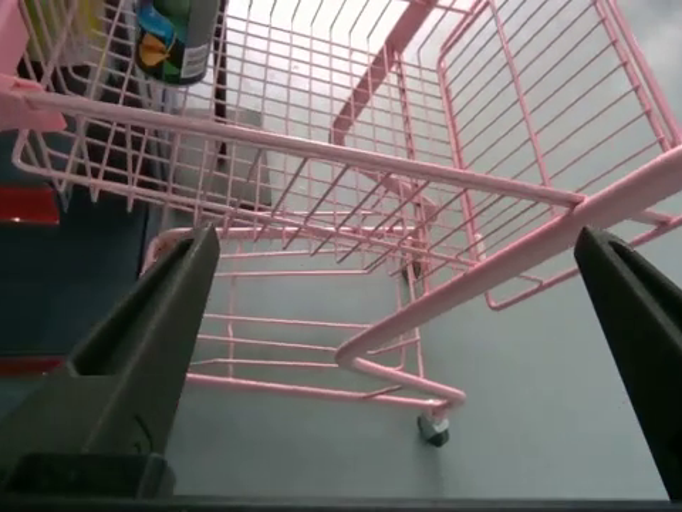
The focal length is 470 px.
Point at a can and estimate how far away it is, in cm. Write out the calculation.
Pixel: (179, 23)
Opposite edges: (137, 42), (210, 42)
Size in pixels = 210 - 137 = 73 px
Real size ≈ 6.2 cm
Distance = focal length · real size / size in pixels = 470 · 6.2 / 73 = 39.9 cm
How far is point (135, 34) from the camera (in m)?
0.416
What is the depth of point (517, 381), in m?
1.040
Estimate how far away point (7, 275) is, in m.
0.781
